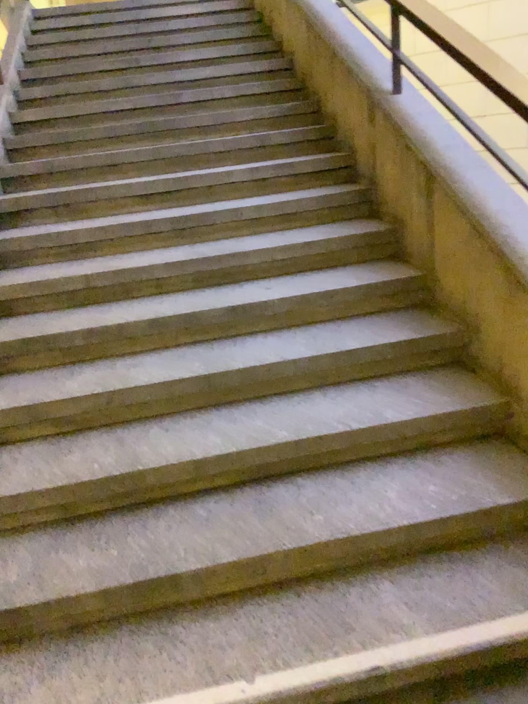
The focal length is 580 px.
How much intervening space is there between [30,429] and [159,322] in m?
0.65

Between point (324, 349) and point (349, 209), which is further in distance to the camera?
point (349, 209)

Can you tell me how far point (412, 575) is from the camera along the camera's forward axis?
1.71 meters

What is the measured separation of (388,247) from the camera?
2729 millimetres

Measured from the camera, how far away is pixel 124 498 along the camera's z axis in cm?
192

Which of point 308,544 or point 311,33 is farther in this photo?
point 311,33

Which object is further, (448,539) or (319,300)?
(319,300)

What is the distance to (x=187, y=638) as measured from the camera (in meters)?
1.59

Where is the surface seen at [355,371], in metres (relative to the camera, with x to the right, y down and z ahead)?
(0.36, 0.10, 2.26)

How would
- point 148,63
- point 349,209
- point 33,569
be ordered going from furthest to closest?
point 148,63 → point 349,209 → point 33,569

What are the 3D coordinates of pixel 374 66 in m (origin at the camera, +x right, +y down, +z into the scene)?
(0.56, -1.39, 2.91)

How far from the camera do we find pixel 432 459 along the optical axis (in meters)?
2.00

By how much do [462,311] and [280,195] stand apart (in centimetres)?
131

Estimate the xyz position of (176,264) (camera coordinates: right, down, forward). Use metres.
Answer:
(-0.40, -0.37, 2.69)

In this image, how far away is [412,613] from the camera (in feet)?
5.18

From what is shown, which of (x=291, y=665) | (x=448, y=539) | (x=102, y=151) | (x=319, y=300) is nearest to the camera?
(x=291, y=665)

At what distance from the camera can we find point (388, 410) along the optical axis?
2.04 m

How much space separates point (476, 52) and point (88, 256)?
1863 millimetres

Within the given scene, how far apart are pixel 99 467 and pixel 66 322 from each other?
76 centimetres

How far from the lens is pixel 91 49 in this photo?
180 inches

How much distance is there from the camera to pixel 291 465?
2008 millimetres

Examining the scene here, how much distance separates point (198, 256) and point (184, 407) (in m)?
0.84

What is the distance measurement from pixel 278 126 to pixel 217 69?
1016mm
